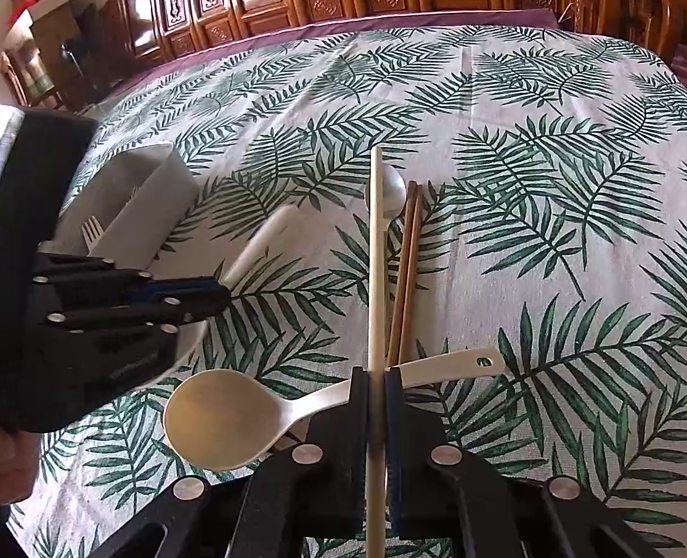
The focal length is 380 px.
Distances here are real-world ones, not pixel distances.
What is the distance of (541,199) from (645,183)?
9.9 cm

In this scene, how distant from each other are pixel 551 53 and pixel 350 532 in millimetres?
551

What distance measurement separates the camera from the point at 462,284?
0.685ft

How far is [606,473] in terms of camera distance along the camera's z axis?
0.125 metres

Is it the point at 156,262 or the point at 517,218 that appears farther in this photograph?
the point at 156,262

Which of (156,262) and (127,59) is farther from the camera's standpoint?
(127,59)

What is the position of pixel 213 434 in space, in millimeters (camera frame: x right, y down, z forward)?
(-65, 76, 169)

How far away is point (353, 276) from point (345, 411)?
0.457 ft

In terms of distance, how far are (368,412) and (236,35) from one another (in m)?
1.587

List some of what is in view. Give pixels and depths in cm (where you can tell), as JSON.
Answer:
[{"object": "cream chopstick", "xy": [374, 265]}, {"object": "palm-leaf tablecloth", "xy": [593, 216], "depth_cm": 21.4}]

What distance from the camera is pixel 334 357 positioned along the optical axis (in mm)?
201

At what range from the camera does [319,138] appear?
341mm

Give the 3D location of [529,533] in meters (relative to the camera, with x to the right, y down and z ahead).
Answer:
(0.038, 0.054, 0.060)

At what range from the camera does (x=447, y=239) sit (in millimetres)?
231

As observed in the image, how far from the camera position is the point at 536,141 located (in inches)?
10.70

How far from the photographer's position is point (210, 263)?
273 millimetres

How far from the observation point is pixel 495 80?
0.355 metres

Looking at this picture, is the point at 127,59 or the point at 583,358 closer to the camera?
the point at 583,358
